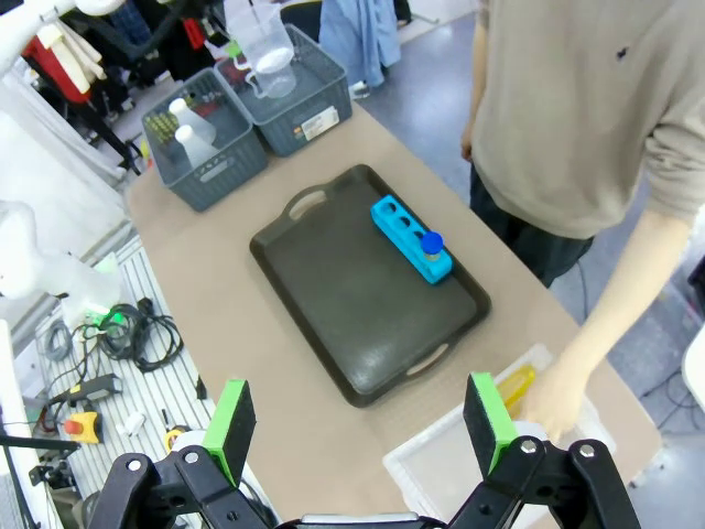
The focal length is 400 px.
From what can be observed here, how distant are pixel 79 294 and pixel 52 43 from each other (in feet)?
4.198

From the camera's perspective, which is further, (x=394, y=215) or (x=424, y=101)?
(x=424, y=101)

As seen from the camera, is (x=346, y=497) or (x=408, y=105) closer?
(x=346, y=497)

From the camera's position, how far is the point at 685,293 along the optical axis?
1218mm

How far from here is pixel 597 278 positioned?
4.960ft

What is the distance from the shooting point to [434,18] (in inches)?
92.64

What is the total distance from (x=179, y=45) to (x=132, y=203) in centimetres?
113.7

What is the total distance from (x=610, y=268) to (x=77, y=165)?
263.0 cm

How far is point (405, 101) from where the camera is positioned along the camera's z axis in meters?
2.086

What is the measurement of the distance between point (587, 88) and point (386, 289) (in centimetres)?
45.8

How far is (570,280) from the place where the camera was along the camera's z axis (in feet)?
5.033

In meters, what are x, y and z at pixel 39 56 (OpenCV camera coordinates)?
(-1.449, -0.986, 1.234)

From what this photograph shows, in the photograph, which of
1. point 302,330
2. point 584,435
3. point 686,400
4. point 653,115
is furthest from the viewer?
point 686,400

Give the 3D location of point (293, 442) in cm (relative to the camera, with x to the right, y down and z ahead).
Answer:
(-10.1, 28.9, 62.9)

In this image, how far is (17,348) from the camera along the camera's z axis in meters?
1.851

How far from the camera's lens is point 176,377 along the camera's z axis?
859 millimetres

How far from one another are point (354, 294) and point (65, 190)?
1778 mm

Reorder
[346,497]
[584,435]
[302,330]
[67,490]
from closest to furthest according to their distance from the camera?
[584,435]
[346,497]
[302,330]
[67,490]

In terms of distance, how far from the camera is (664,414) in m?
1.215

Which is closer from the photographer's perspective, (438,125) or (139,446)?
(139,446)

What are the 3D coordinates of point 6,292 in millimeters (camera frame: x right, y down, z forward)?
(-736, 46, 619)

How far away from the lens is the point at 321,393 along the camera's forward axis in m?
0.653

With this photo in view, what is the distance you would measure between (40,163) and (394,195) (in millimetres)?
1740
